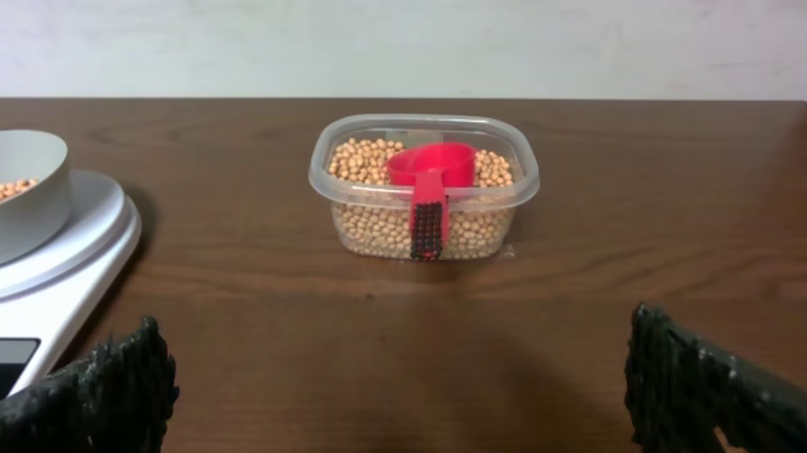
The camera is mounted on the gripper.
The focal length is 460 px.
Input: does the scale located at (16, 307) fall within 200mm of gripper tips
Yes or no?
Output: no
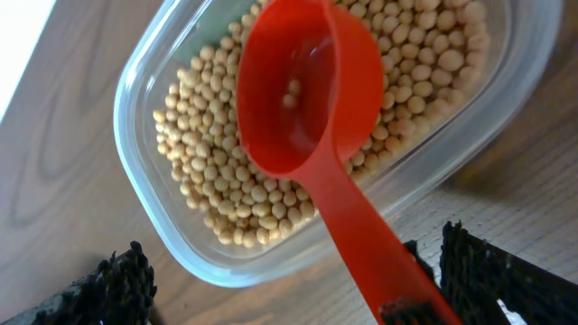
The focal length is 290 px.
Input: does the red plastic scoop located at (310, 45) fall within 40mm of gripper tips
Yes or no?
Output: no
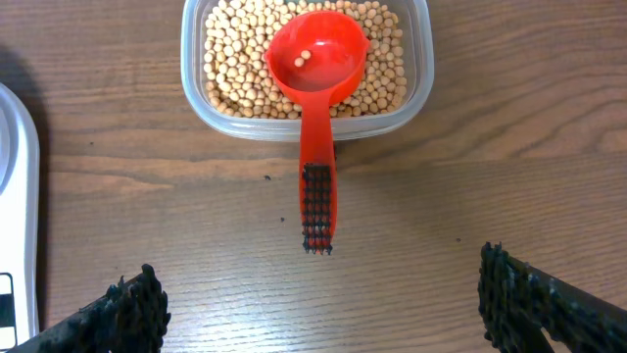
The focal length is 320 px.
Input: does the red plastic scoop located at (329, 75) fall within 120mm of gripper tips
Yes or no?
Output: no
